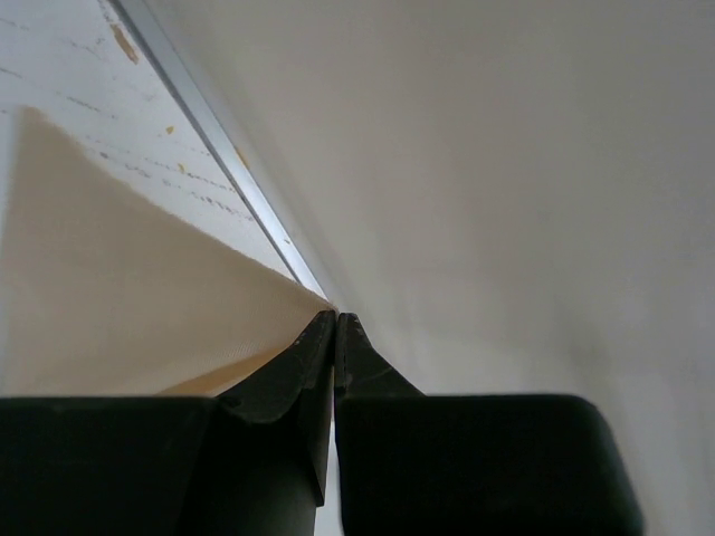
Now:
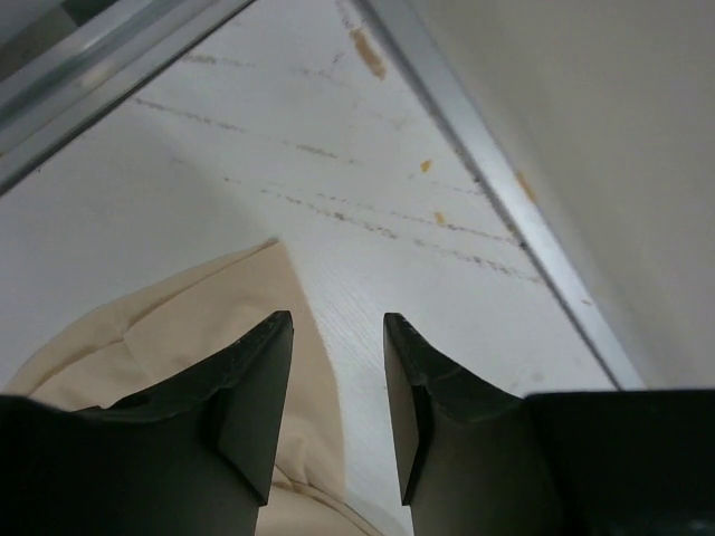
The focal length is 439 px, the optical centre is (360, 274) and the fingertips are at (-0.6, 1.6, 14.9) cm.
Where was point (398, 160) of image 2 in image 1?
[149, 122]
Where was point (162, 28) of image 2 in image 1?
out of view
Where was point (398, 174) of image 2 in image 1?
[149, 132]
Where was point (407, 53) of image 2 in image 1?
[152, 49]
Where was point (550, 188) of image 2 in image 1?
[256, 157]
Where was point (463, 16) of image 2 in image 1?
[193, 34]
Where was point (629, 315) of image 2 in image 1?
[312, 249]
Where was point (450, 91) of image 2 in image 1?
[186, 82]
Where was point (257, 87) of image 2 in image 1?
[31, 46]
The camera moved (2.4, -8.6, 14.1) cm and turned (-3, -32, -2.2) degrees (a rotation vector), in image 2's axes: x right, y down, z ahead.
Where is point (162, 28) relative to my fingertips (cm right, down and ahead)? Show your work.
Match in image 1: out of view, so can't triangulate
Estimated depth ≈ 24.4 cm
Right of the camera ≈ -11.2 cm
Down from the camera ≈ -13.9 cm
Offset = (right, down, depth) - fingertips = (-11.2, -13.9, 24.4) - (-0.6, 1.6, 14.9) = (-10.6, -15.5, 9.5) cm
Between the fingers? no
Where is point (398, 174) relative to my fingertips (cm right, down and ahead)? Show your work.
Match in image 1: (149, 132)
Lens distortion: small
Without the rotation = (149, 132) rotated by (3, 32, 2.2) degrees = (413, 117)
Shift in y = 117 - 174 = -57 px
Pixels from centre = 117 - 274 = -157 px
Depth = (focal length * move down - pixels from centre * move ahead) / shift = (439 * (-8.6) - (-157) * 14.1) / (-57) = (-3775.4 - (-2213.7)) / (-57) = -1561.7 / (-57) = 27.4 cm
Right of the camera = (x - centre x) * depth / focal length = (398 - 360) * 27.4 / 439 = 2.4 cm
Down from the camera = (y - centre y) * depth / focal length = (174 - 274) * 27.4 / 439 = -6.2 cm
Offset = (right, down, depth) - fingertips = (2.4, -6.2, 27.4) - (-0.6, 1.6, 14.9) = (3.0, -7.8, 12.5) cm
Between the fingers? no
